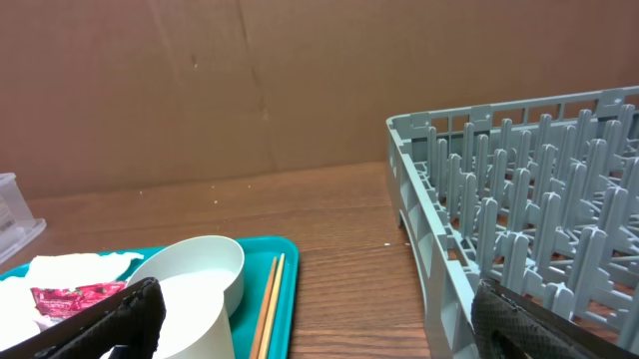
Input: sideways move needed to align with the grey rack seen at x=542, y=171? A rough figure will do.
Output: 0.26 m right
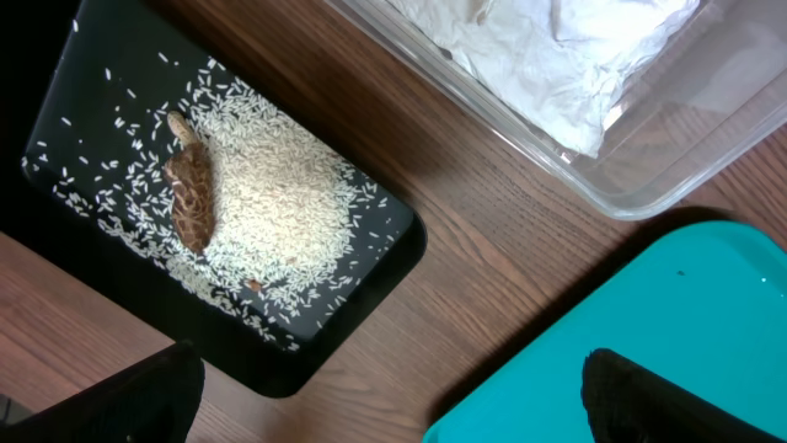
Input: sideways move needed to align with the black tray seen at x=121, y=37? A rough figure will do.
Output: 0.17 m left
